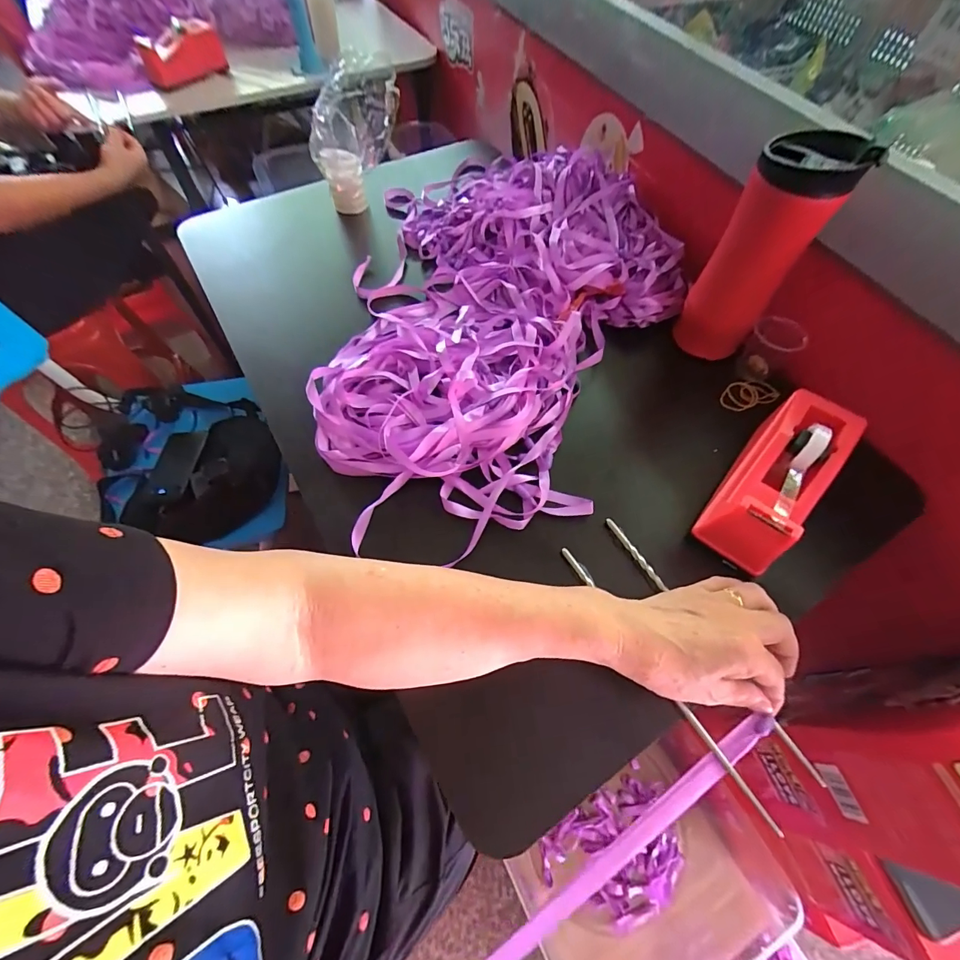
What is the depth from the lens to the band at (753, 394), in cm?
44.7
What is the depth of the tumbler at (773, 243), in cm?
39.8
